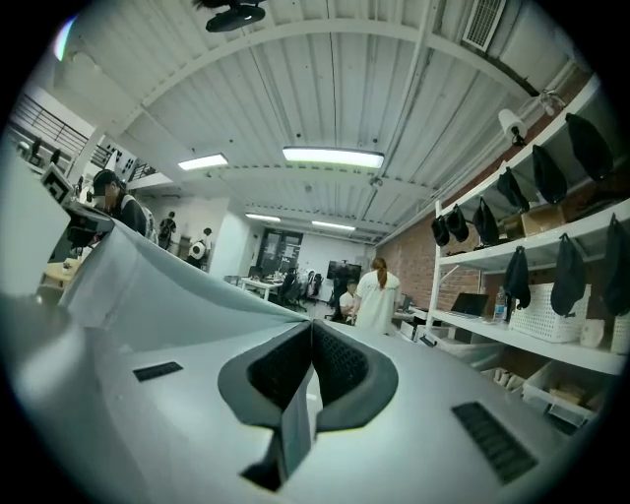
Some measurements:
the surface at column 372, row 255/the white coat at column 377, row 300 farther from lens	surface at column 372, row 255
